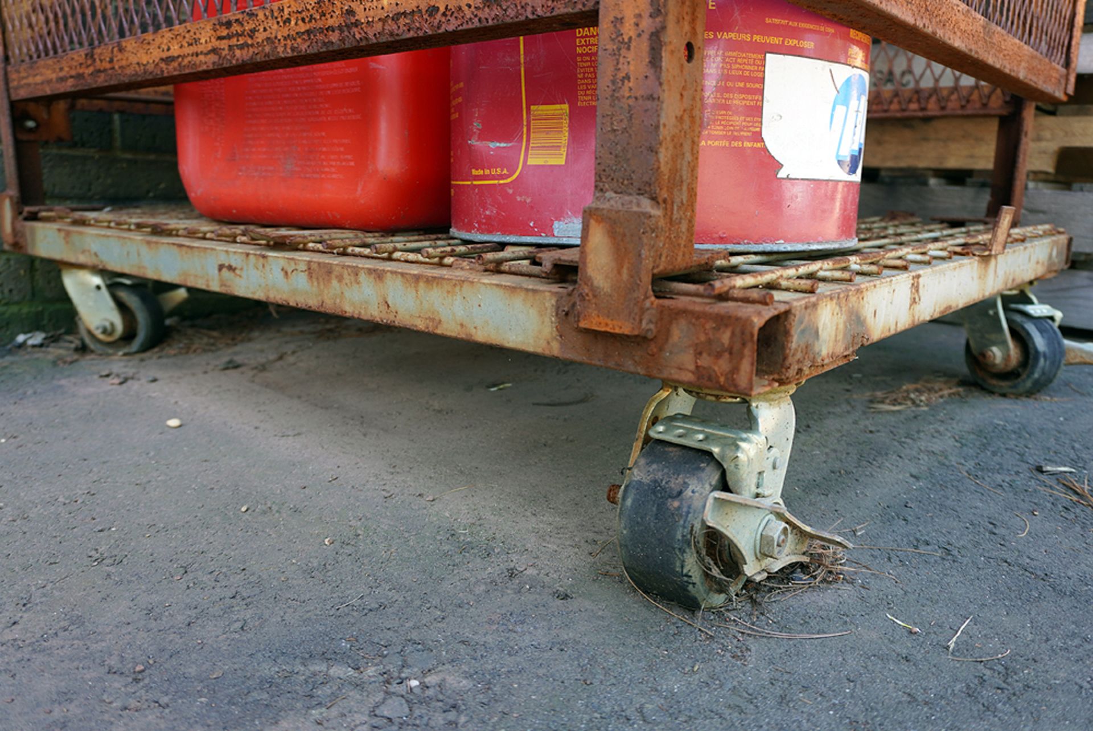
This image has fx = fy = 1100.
**What's the end-to-end length of the metal can bottom rim?**
0.294 m

**How big is the black rubber caster wheel @ (x=673, y=526) along its longest side?**
0.097 m

**Compare the depth of the black rubber caster wheel @ (x=673, y=526) and the metal can bottom rim; which is closer to the camera?**
the black rubber caster wheel

**Where along the depth axis is the white caster bracket @ (x=751, y=482), counting from the camera?**
0.630 m

